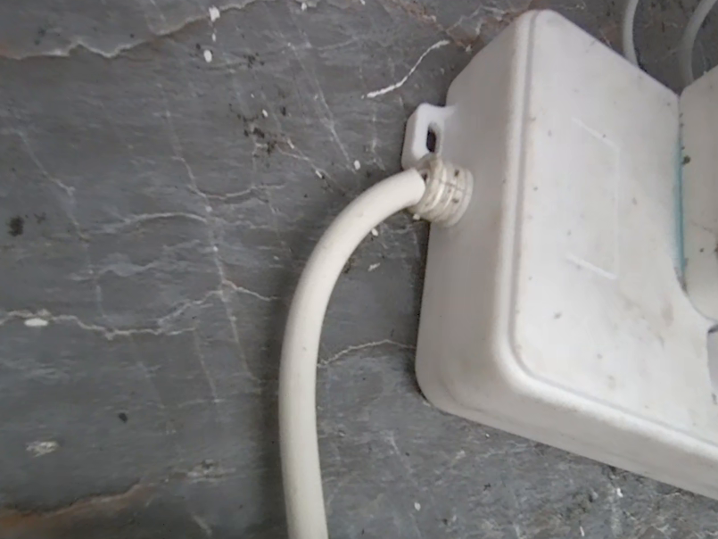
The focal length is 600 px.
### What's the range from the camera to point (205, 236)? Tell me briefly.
It's about 4.4 inches away.

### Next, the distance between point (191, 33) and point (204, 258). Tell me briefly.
They're about 1.8 inches apart.

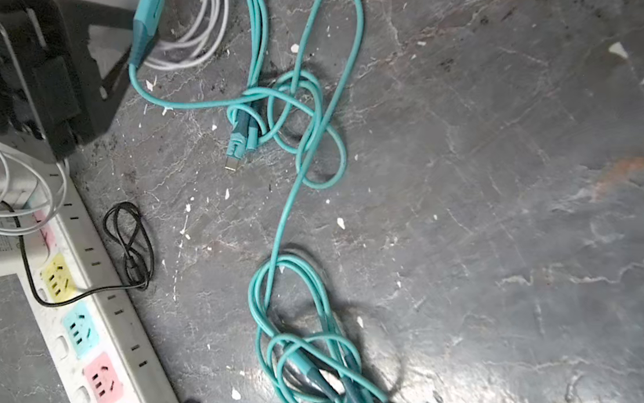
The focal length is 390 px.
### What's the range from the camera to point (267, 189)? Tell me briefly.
It's about 10.1 inches away.

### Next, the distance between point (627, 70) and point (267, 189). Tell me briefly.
They're about 7.6 inches apart.

